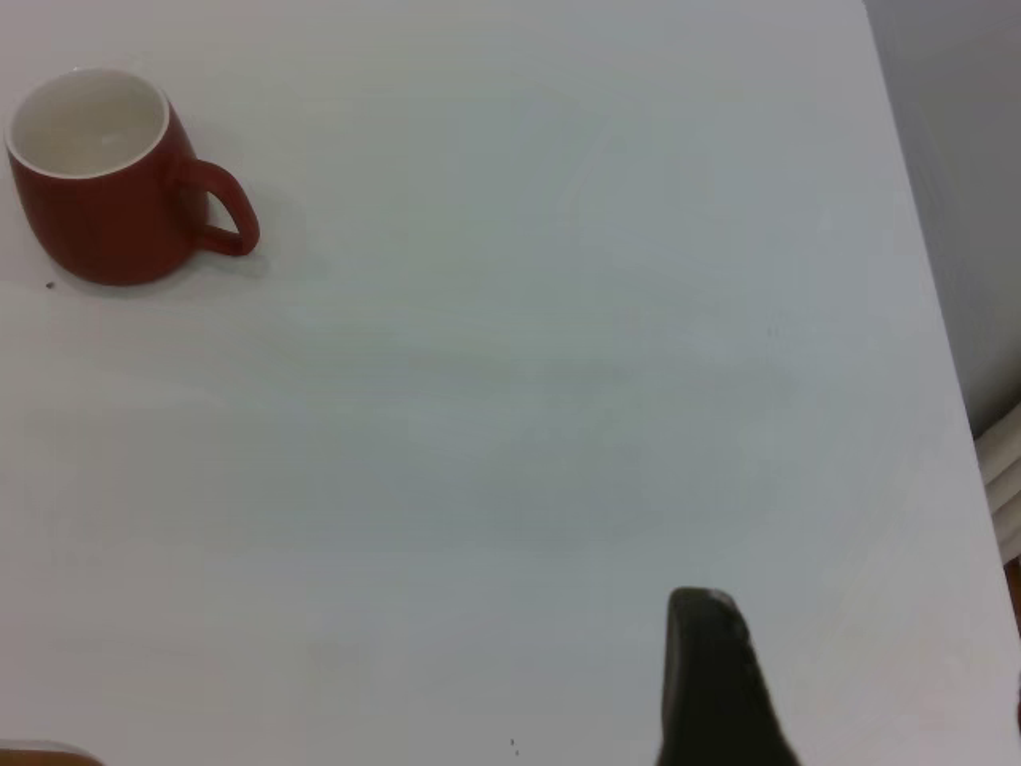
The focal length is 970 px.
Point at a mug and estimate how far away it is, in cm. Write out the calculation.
Location: (104, 174)
Endpoints: (97, 69), (158, 279)
Apparent size = √((158 − 97)² + (279 − 69)²) = 219 px
Real size ≈ 11.1 cm
Distance from the camera = focal length × real size / apparent size = 970 × 11.1 / 219 = 49.2 cm
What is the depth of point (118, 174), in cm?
47.5
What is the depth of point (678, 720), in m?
0.092
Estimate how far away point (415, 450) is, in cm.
50.9
